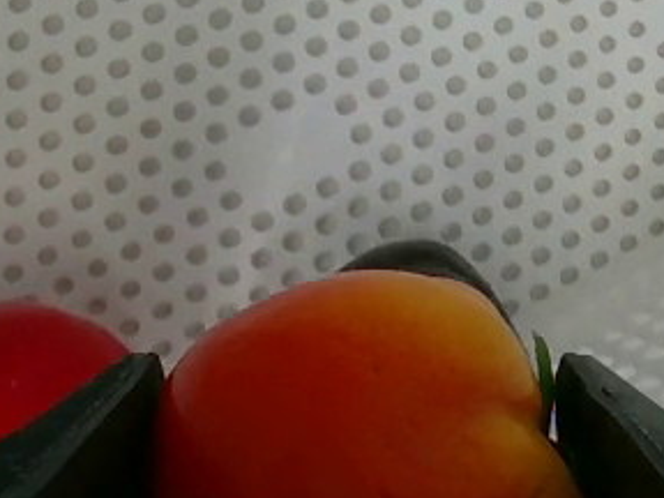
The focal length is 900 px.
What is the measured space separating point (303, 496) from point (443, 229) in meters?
0.204

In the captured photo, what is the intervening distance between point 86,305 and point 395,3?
13.9cm

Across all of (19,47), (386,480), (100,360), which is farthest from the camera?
(19,47)

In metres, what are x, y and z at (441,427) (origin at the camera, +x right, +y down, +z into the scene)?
(0.013, 0.021, 0.105)

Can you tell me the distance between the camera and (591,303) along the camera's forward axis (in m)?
0.303

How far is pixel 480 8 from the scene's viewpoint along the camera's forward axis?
0.977 feet

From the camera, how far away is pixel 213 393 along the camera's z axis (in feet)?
0.378

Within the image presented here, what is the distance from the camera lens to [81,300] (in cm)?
28.6

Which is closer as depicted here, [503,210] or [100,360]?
[100,360]

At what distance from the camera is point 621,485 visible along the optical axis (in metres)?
0.108

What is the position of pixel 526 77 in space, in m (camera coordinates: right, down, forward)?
(0.065, -0.057, 0.300)

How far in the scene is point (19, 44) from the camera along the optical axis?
28.3cm

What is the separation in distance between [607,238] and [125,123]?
0.164 metres

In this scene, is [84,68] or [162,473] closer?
[162,473]

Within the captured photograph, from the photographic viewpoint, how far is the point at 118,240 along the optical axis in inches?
11.31

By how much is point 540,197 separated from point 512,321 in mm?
43

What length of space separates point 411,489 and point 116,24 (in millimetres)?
224

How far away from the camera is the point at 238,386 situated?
11.3 centimetres

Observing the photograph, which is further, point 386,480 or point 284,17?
point 284,17

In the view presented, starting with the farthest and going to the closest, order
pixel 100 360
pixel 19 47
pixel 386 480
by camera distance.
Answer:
1. pixel 19 47
2. pixel 100 360
3. pixel 386 480

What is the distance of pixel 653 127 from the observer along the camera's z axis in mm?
305

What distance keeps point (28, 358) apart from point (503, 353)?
14.5cm

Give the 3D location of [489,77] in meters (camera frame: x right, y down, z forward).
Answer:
(0.052, -0.057, 0.298)
